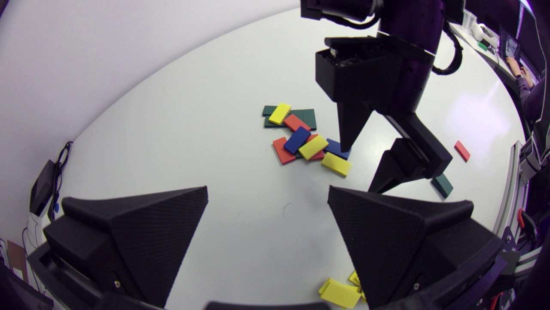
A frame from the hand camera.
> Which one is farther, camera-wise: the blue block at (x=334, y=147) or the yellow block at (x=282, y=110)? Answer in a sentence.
Of the two, the blue block at (x=334, y=147) and the yellow block at (x=282, y=110), the farther is the yellow block.
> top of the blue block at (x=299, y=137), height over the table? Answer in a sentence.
The top of the blue block at (x=299, y=137) is 17 millimetres above the table.
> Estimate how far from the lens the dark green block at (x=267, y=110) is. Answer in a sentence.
Along the camera's viewing axis, the dark green block at (x=267, y=110) is 339 millimetres out.
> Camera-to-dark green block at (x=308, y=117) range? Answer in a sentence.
By my estimate, the dark green block at (x=308, y=117) is 317 millimetres from the camera.
